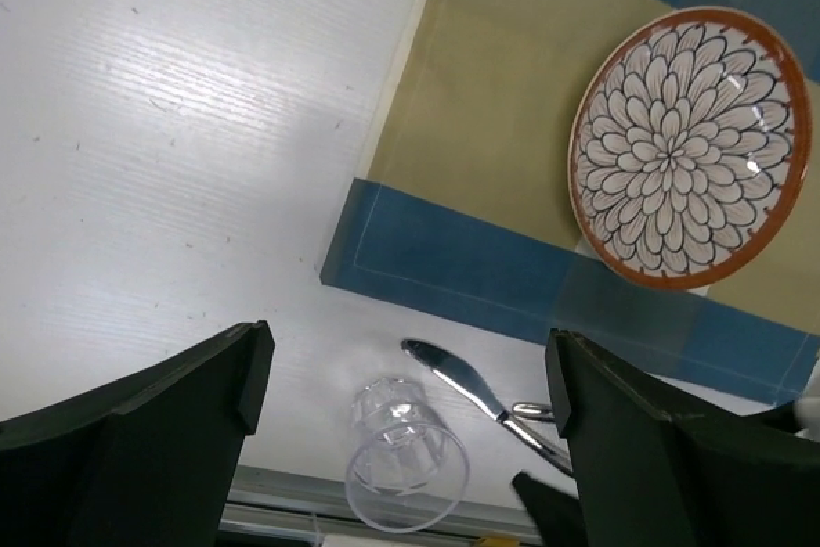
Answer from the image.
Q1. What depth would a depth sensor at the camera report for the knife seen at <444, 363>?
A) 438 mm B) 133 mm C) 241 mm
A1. A) 438 mm

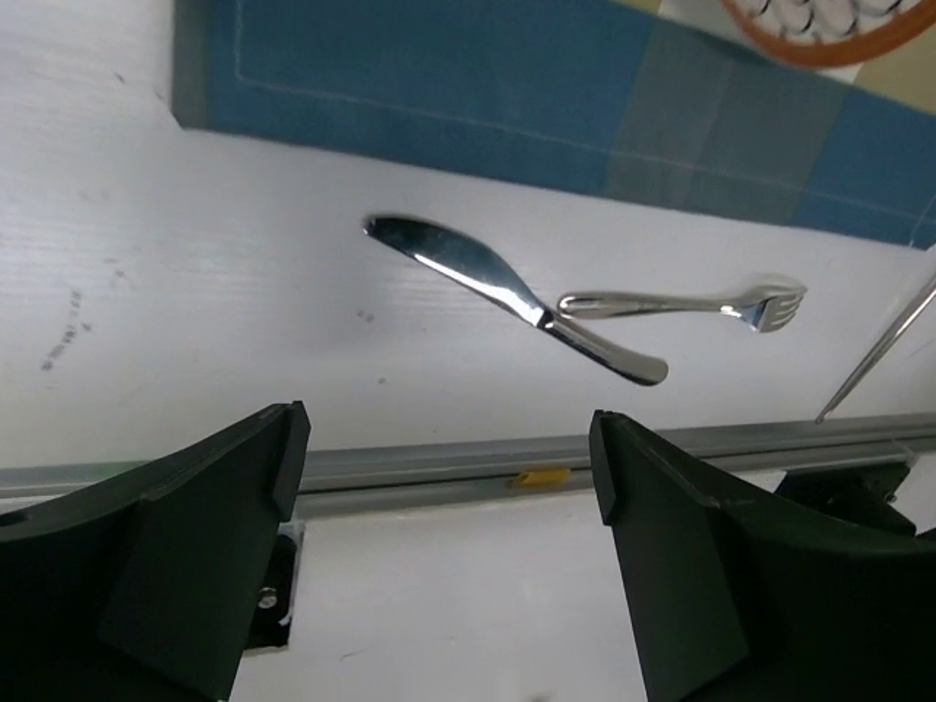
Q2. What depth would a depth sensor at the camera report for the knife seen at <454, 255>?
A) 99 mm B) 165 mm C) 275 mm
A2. C) 275 mm

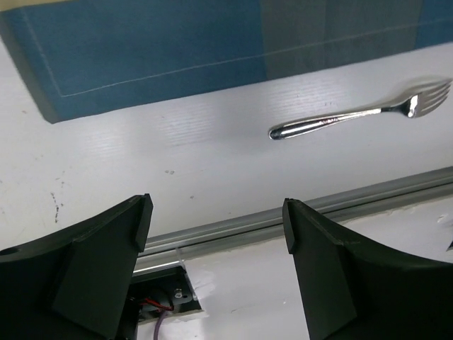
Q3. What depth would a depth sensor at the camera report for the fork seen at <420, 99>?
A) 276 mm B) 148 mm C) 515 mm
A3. A) 276 mm

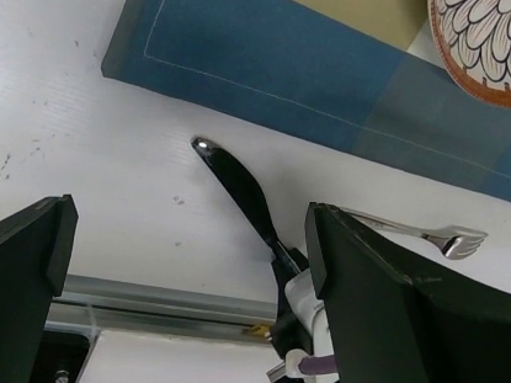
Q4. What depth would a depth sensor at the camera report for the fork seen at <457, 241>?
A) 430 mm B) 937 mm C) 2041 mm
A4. A) 430 mm

